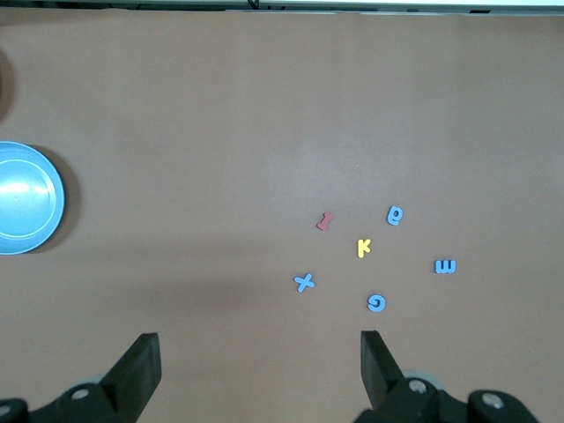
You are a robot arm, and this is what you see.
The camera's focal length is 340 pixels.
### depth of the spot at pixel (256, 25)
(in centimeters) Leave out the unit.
61.1

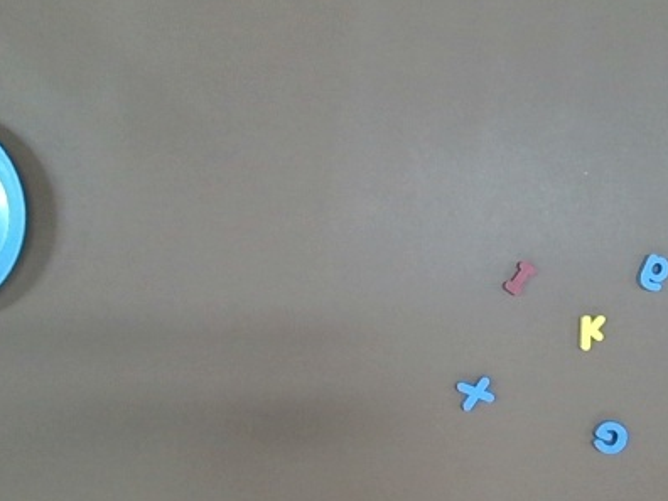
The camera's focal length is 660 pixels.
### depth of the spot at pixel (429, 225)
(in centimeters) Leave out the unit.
62.0

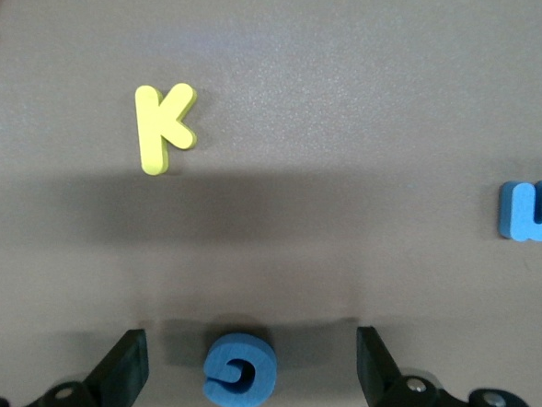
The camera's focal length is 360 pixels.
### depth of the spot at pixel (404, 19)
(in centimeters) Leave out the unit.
13.4

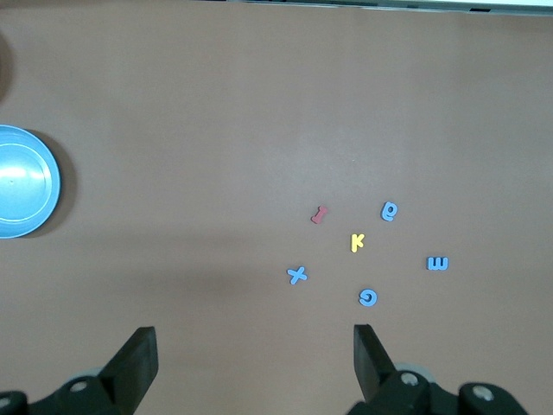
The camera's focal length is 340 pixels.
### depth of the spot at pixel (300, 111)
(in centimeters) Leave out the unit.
60.7

